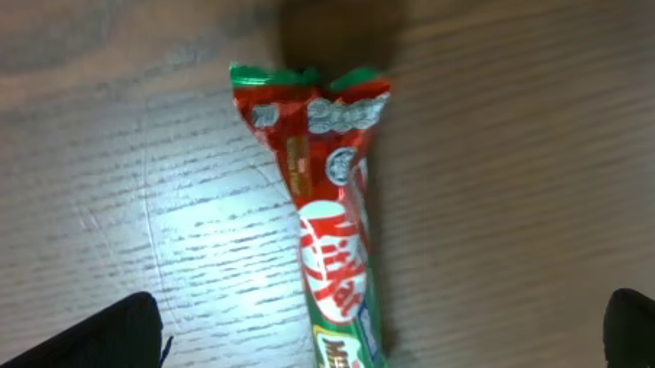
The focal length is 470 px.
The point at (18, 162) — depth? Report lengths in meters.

Maybe 0.151 m.

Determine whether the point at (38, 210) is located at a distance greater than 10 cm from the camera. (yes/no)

Yes

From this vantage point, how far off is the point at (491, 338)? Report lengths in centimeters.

Roughly 17.7 cm.

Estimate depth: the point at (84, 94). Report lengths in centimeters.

Estimated at 14.0 cm.

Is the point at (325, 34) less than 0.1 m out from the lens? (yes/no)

No

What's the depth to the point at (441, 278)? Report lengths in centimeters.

I'd say 16.5 cm.

